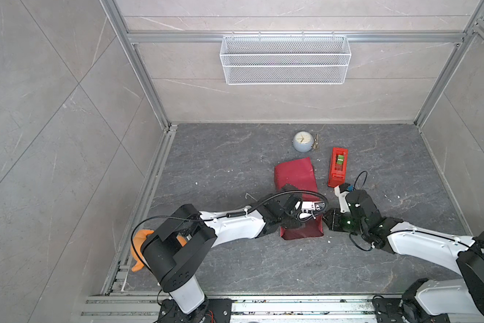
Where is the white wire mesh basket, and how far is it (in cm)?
(240, 64), 95.2 cm
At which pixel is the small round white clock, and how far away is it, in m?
(303, 141), 1.108 m
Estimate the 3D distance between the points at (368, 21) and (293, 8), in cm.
26.0
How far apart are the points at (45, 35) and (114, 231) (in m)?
0.613
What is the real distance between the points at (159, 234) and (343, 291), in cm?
58.3
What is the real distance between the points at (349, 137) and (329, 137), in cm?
9.0
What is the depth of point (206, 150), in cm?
113.6
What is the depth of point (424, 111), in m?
1.195
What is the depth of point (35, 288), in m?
0.621
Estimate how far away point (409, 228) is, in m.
0.605
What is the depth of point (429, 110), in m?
1.185
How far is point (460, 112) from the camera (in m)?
1.004
